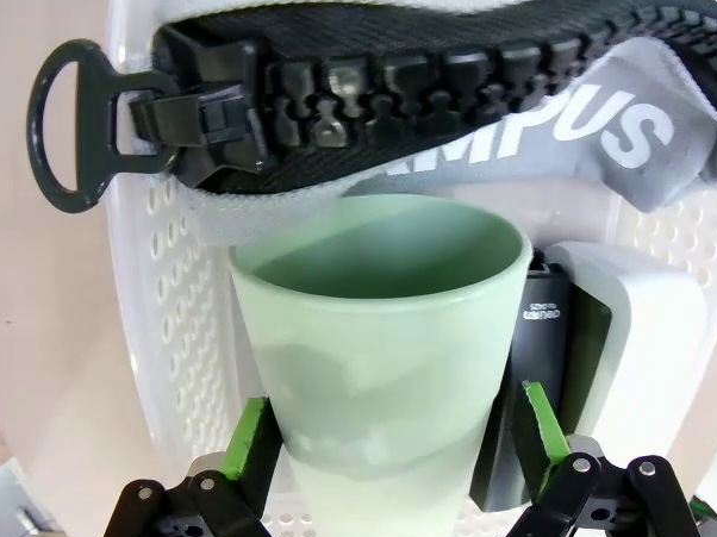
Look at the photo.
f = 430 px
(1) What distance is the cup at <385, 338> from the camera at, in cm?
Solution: 9
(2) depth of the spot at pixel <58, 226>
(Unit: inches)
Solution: 6
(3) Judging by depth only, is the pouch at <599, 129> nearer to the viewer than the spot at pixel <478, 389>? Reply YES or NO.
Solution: NO
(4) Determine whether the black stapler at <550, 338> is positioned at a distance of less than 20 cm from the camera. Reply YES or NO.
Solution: YES
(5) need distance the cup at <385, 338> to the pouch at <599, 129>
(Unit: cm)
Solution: 12
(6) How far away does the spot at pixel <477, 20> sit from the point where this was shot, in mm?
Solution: 57
